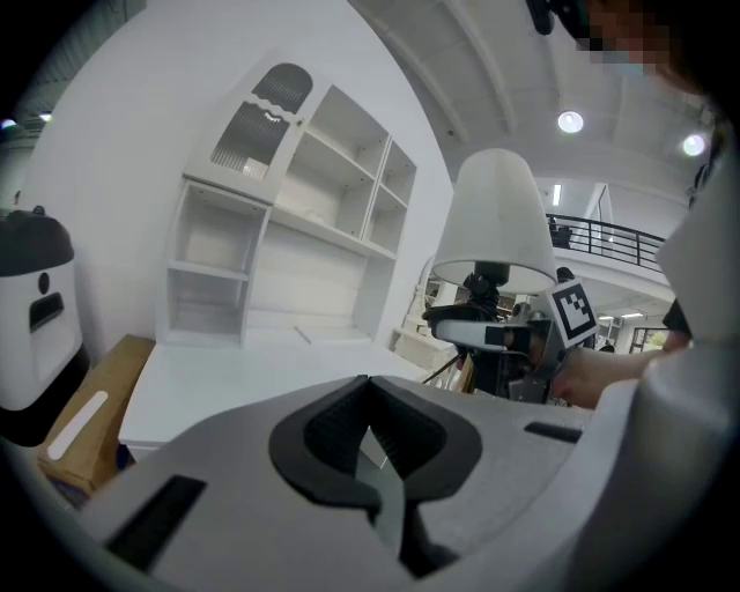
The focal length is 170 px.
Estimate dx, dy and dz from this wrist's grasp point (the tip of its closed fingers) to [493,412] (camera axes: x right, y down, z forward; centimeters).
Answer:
(4.5, -0.3, -5.3)

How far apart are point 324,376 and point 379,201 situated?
93.1cm

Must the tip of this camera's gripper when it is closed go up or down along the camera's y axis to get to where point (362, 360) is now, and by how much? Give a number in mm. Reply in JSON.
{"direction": "down", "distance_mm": 229}

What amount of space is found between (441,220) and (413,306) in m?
0.993

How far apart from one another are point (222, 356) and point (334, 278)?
27.11 inches

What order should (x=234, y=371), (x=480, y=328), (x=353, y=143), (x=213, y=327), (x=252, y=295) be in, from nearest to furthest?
(x=480, y=328) < (x=234, y=371) < (x=213, y=327) < (x=252, y=295) < (x=353, y=143)

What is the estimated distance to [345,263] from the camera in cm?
102.6

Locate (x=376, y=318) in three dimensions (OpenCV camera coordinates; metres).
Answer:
(0.039, 0.136, 1.015)

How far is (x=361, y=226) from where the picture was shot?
763 millimetres

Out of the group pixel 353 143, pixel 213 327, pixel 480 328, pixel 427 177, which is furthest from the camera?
pixel 427 177

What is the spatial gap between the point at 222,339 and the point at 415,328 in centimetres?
139.5

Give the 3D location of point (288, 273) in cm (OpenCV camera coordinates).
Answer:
(-40.1, -10.9, 81.3)

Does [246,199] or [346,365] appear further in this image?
[346,365]

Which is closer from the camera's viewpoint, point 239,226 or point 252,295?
point 239,226

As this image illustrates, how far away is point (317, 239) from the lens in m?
0.876

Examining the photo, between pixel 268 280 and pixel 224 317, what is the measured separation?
0.262 metres

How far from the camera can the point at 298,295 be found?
2.865ft

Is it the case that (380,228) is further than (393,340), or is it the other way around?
(393,340)

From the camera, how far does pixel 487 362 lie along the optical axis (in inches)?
7.05

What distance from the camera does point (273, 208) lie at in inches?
20.12

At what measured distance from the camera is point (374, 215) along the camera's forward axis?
1.068m

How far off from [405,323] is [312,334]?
994mm

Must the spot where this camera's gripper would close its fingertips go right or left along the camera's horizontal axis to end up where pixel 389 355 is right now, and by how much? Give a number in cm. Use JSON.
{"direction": "right", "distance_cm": 9.1}

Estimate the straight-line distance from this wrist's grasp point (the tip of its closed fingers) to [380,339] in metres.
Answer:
1.363

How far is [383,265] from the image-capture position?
1.028m

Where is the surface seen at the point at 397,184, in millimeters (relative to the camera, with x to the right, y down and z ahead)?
(176, -714, 1003)

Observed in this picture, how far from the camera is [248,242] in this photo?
0.644 metres
